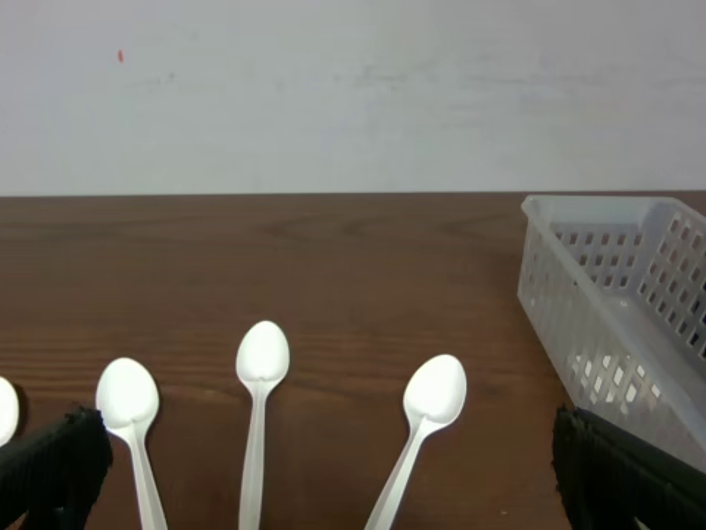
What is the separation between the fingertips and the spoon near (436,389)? 0.238 meters
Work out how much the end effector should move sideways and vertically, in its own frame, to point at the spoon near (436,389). 0.074 meters to the right, then 0.140 meters down
